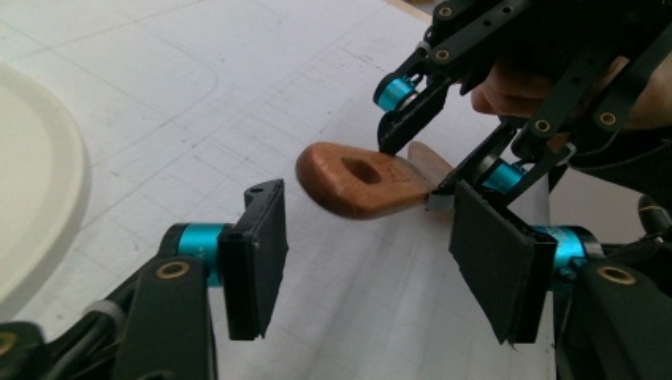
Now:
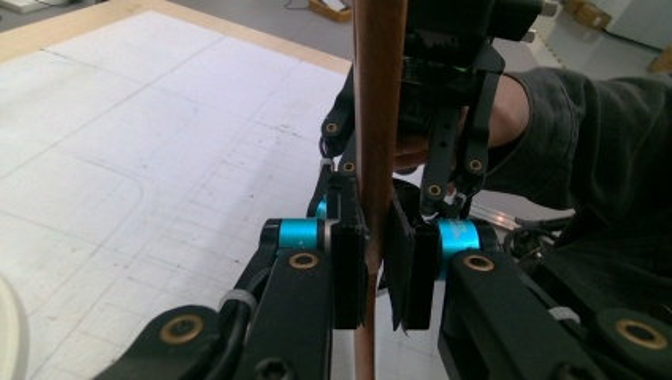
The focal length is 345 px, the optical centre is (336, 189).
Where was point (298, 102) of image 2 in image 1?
[383, 39]
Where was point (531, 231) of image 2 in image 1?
hidden
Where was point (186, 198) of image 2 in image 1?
[261, 98]
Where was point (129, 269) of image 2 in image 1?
[196, 149]
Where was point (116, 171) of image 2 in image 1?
[194, 58]
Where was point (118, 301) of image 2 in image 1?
[181, 176]
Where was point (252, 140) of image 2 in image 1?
[334, 62]
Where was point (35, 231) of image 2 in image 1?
[109, 92]
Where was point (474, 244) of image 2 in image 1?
on the gripper
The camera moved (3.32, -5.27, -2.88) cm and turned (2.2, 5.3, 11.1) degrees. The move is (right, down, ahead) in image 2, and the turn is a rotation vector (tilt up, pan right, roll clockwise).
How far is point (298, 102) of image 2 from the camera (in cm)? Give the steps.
Match in image 1: (383, 39)
Lens distortion: small
With the camera's turn undone = (383, 39) rotated by (-2.2, -5.3, -11.1) degrees = (323, 52)
Parallax in y = 52 - 102 = -50 px
Pixels from centre = 52 - 189 = -137 px
Depth = (focal length × move down - pixels from centre × move ahead) / parallax = (345 × (-5.27) - (-137) × (-2.88)) / (-50) = (-1818.15 - 394.56) / (-50) = -2212.71 / (-50) = 44.3 cm
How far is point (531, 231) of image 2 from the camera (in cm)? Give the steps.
Match in image 1: hidden, so can't triangulate
Estimated depth ≈ 122.5 cm
